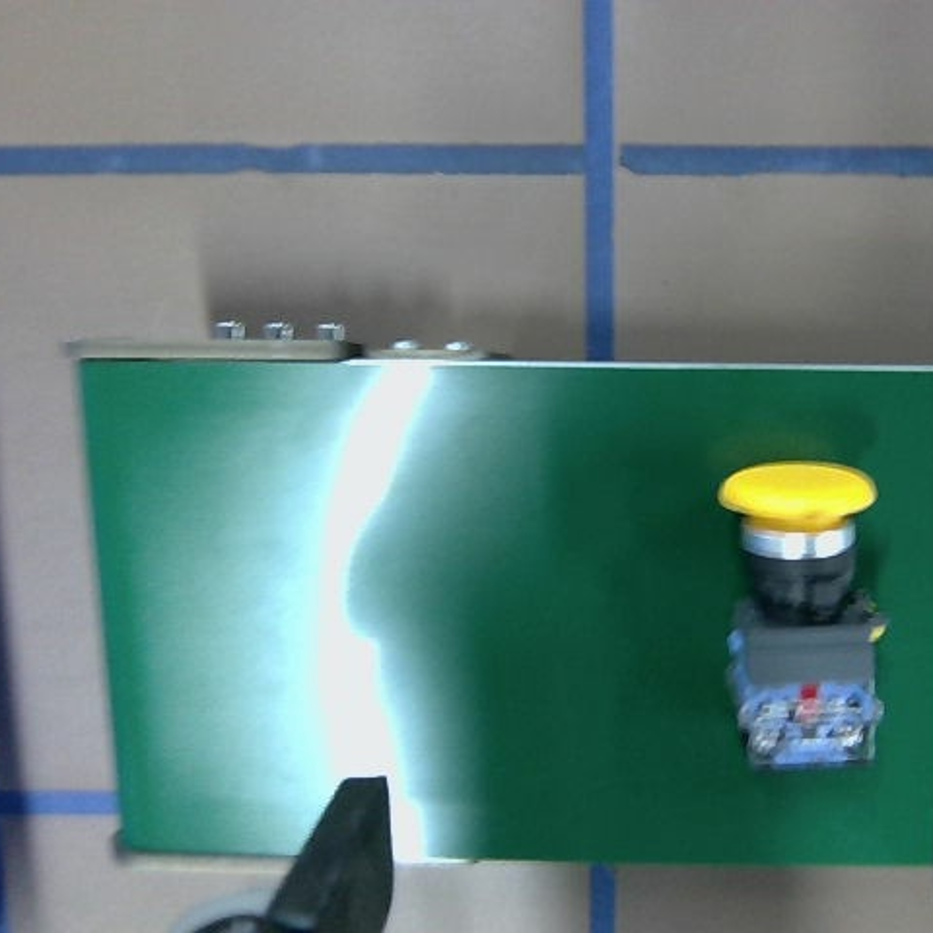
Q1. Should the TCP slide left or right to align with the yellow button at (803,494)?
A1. right

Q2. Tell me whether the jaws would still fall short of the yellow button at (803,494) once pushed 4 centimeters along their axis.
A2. yes

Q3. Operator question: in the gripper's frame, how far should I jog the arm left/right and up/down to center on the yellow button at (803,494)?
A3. right: 4.1 centimeters, then up: 4.1 centimeters

